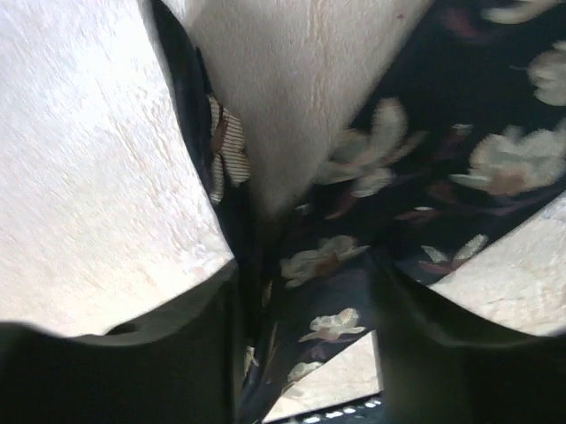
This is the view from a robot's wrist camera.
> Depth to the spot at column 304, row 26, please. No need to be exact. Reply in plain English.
10 centimeters.
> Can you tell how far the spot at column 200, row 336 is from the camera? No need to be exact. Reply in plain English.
I'd say 7 centimeters.
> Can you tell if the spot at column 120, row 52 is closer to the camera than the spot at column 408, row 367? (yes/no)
no
